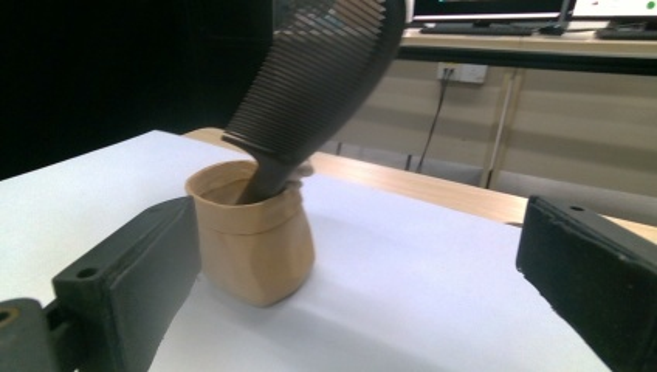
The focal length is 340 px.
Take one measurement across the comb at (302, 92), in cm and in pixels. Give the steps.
True size ≈ 5.2 cm
Edges: (259, 71), (349, 116)
Size in pixels = √((349 - 259)² + (116 - 71)²) = 101 px
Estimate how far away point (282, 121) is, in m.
0.171
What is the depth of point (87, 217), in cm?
33.0
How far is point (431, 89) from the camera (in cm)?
134.6
